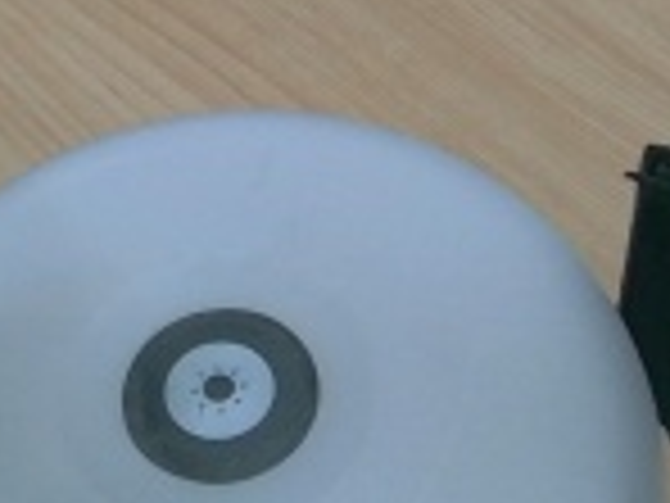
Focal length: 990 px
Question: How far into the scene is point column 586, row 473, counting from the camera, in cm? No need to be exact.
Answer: 8 centimeters

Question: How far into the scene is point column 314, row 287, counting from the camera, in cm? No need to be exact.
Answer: 9 centimeters

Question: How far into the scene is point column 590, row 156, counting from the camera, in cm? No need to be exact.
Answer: 28 centimeters

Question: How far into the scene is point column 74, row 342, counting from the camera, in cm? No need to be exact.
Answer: 9 centimeters

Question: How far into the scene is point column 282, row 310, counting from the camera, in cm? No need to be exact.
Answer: 9 centimeters

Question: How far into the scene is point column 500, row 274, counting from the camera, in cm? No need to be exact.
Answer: 9 centimeters

